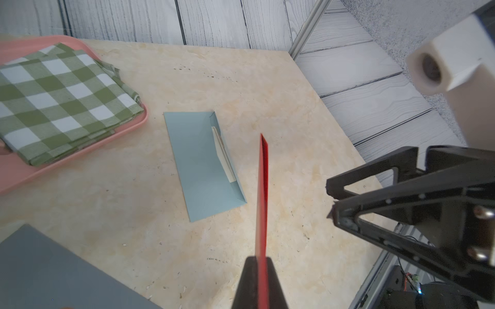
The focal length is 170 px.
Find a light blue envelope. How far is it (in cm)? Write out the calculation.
Position in the image: (212, 189)
Opposite edges: (193, 112), (218, 213)
Size in the image = sqrt((218 - 193)**2 + (213 - 112)**2) = 104 px
Real size ~ 21.4 cm
Distance from the camera = focal length * real size / size in the image = 170 * 21.4 / 104 = 35.0 cm
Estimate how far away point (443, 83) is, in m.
0.10
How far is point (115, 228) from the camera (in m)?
0.24
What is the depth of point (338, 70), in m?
0.61
